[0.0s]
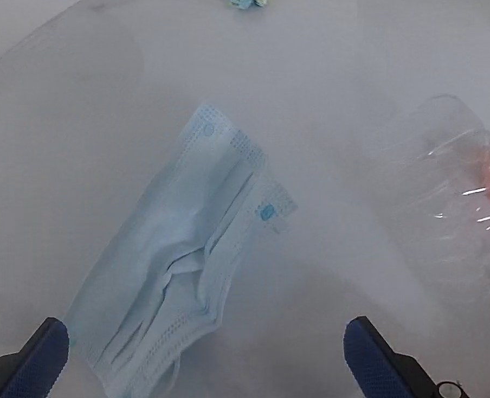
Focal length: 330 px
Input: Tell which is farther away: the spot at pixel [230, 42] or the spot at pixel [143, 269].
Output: spot at pixel [230, 42]
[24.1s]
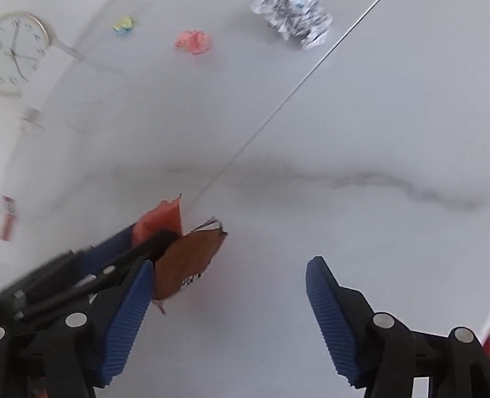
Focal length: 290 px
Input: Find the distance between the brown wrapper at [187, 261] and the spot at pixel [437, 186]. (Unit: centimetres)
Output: 15.2
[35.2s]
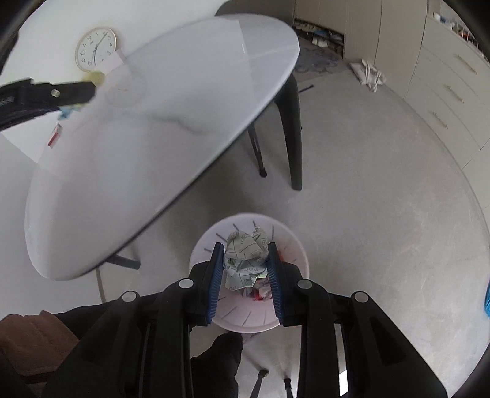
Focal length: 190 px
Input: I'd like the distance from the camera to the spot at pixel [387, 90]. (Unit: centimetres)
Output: 112.1
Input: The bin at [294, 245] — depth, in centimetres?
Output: 38.6
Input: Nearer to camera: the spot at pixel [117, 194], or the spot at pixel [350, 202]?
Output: spot at pixel [117, 194]
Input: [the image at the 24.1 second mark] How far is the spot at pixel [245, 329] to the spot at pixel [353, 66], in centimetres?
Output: 20.2
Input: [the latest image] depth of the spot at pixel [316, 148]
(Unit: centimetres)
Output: 104.0
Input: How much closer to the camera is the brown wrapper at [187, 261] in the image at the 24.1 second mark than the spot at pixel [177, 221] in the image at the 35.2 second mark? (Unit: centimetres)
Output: 87.8
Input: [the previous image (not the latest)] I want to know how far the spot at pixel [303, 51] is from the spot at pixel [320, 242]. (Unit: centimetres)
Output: 15.8
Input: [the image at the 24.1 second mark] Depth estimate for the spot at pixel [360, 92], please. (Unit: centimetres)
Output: 18.7
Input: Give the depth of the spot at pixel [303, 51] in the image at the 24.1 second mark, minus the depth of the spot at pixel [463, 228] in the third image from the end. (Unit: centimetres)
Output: 5.0
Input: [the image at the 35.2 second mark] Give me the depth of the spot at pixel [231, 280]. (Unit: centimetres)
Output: 12.8
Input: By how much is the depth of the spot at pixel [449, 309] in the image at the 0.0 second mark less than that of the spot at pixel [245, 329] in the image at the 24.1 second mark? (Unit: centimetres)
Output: 3.0
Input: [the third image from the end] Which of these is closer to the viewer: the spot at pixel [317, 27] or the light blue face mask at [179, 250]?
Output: light blue face mask at [179, 250]
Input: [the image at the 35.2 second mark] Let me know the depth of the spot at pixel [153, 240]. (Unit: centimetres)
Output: 103.0
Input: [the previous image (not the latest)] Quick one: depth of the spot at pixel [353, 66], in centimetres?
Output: 19.5
